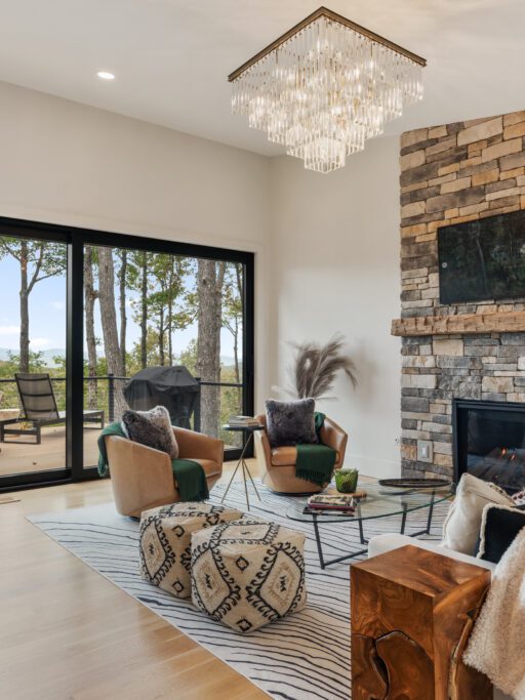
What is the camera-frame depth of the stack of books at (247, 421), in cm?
498.8
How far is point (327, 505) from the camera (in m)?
3.109
